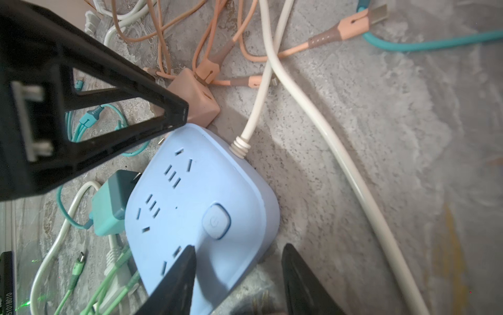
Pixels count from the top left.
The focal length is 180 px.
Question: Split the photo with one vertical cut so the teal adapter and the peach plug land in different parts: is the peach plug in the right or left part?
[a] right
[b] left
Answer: a

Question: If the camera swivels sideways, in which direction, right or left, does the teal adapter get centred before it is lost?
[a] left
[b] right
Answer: a

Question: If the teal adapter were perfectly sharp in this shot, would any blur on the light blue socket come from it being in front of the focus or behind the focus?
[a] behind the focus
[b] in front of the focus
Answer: b

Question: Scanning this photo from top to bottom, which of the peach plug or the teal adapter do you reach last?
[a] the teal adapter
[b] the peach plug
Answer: a

